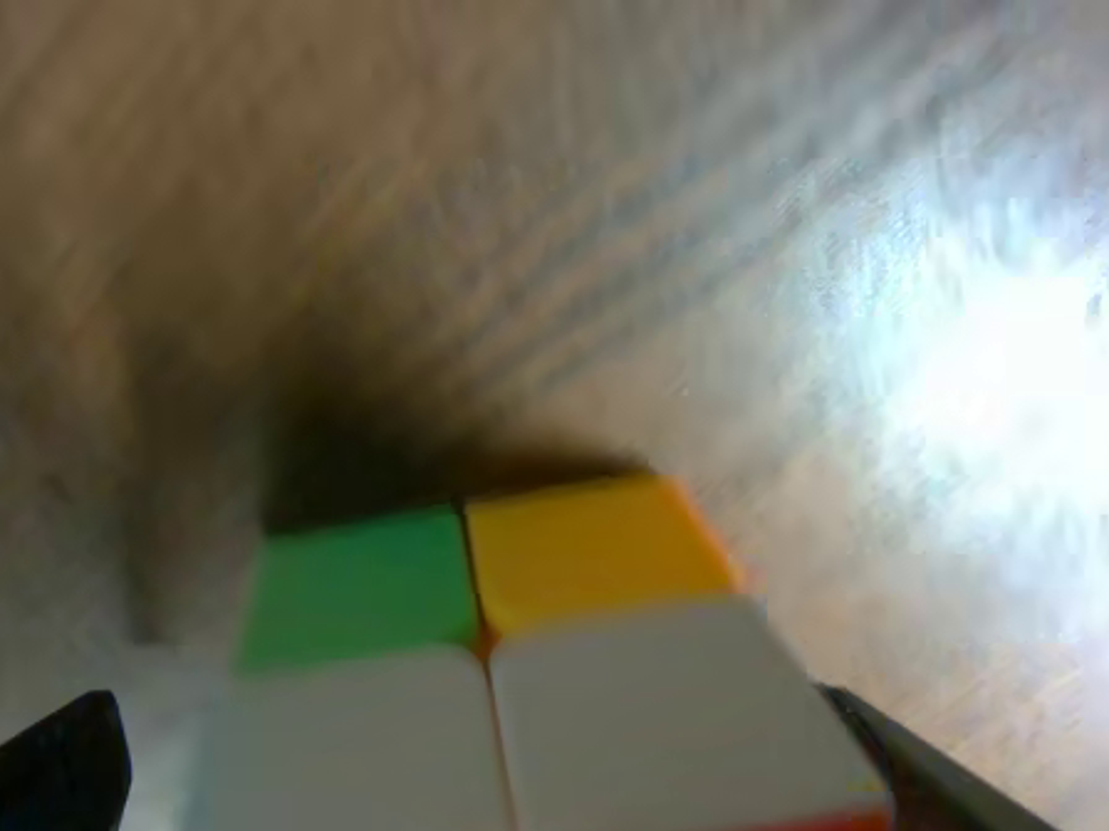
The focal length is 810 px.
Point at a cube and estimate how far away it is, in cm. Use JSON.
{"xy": [689, 770], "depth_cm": 6.1}
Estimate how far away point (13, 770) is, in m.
0.071
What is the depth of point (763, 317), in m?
0.089
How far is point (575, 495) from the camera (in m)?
0.095
